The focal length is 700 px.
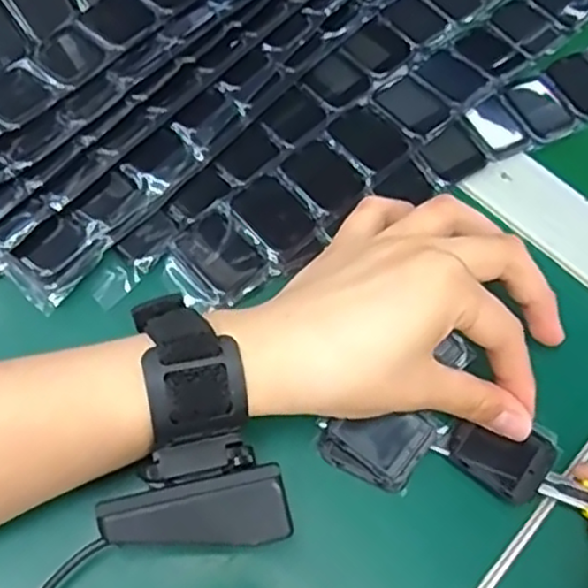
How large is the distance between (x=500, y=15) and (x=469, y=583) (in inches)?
12.41

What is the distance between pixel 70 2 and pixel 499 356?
0.278 metres

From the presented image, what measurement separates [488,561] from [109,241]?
21.5 centimetres

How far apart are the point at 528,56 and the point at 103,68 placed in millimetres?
234

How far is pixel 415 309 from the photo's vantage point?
0.863ft

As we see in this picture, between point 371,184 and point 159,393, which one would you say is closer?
point 159,393

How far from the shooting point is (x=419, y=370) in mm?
270

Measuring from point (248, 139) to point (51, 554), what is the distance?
20.9 cm

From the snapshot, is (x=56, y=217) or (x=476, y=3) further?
(x=476, y=3)

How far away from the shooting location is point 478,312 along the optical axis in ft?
0.904

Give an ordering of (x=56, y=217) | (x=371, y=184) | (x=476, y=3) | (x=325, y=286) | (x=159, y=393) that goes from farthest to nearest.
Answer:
(x=476, y=3) → (x=371, y=184) → (x=56, y=217) → (x=325, y=286) → (x=159, y=393)

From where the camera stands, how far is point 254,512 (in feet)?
0.855

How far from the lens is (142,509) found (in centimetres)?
25.5

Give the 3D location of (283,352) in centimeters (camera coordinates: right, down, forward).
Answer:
(-0.4, 2.2, 25.8)

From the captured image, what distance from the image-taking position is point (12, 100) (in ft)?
1.160

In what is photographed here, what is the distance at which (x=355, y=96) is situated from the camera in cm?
37.6

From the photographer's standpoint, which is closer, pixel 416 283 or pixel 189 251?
pixel 416 283

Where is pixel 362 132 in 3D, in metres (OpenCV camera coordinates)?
(0.035, -0.082, 0.363)

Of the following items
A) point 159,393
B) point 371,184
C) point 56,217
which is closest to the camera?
point 159,393

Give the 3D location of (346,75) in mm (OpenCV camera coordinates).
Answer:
(28, -116, 380)

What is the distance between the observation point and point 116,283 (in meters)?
0.323

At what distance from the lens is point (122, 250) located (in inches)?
12.73

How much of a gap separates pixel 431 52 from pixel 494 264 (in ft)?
0.512
